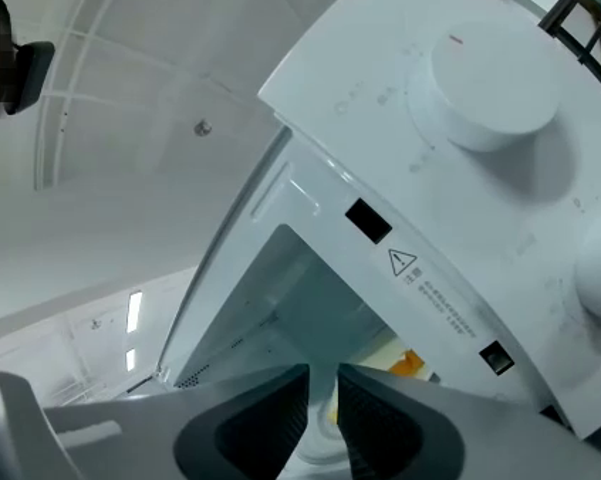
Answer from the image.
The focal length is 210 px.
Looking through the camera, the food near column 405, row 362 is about 15.6 centimeters away.
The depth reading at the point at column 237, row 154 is 329.8 centimeters.
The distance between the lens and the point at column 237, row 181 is 362.3 centimeters.
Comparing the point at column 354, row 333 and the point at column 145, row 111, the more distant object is the point at column 145, row 111.
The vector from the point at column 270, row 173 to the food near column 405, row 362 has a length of 18.4 centimeters.
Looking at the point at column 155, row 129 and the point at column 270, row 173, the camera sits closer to the point at column 270, row 173.
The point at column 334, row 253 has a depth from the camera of 11.3 centimeters.
